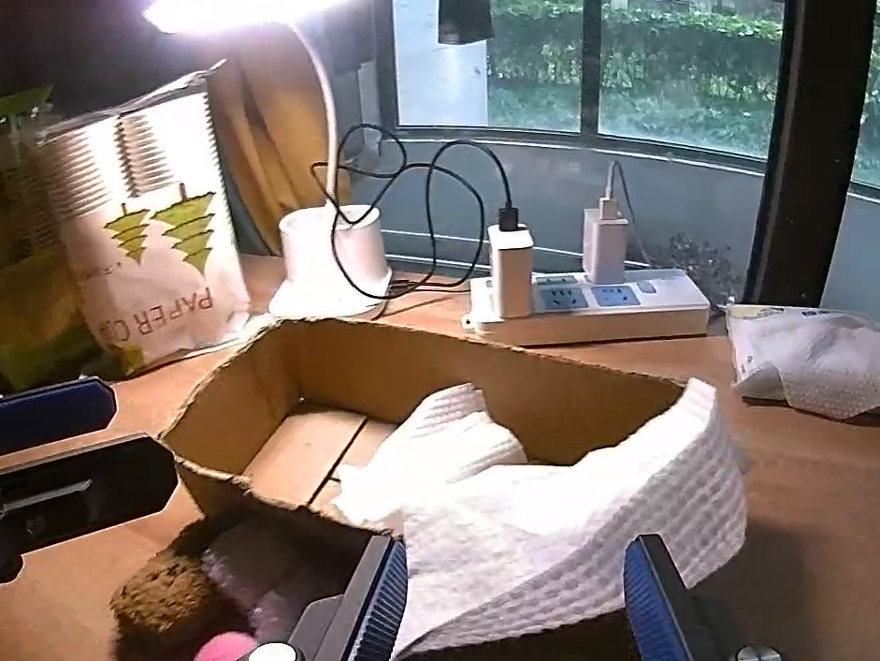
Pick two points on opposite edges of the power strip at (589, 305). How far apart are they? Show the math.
Physical span ≈ 19.1 cm
Opposite edges: (470, 312), (707, 300)
Span in pixels = sqrt((707 - 470)^2 + (312 - 300)^2) = 237 px
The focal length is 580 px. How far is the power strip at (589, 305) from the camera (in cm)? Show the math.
Depth = focal length * physical span / span in pixels = 580 * 19.1 / 237 = 46.7 cm
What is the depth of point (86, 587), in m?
0.251
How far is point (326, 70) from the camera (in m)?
0.389
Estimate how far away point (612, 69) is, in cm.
50.3
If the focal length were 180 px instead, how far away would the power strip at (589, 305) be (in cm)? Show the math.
Depth = focal length * physical span / span in pixels = 180 * 19.1 / 237 = 14.5 cm
